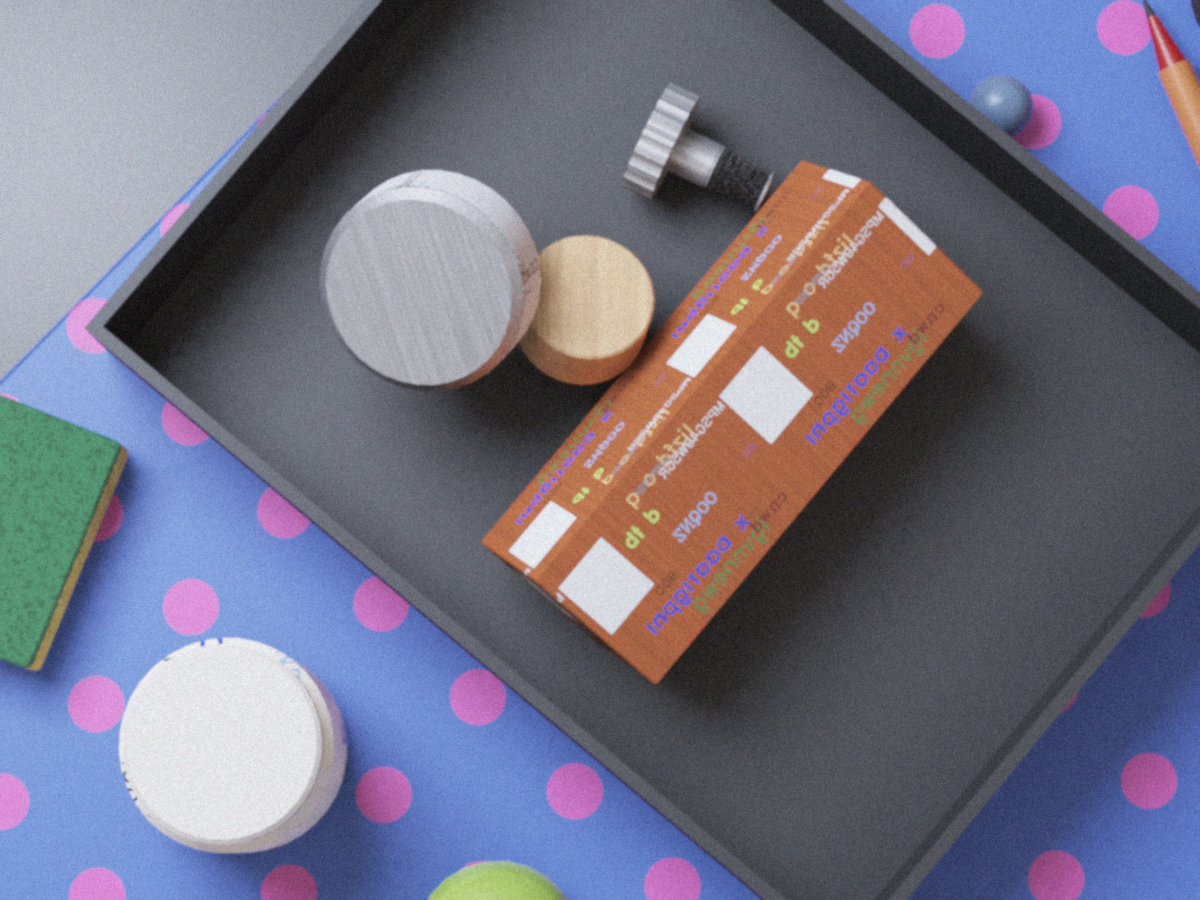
| est. distance point <33, 255> to the bolt at pixel <690, 155> | 0.8m |
| camera range to the box at pixel <733, 416> | 1.5m |
| the can at pixel <430, 280> z-depth | 1.5m |
| the bolt at pixel <690, 155> z-depth | 1.6m |
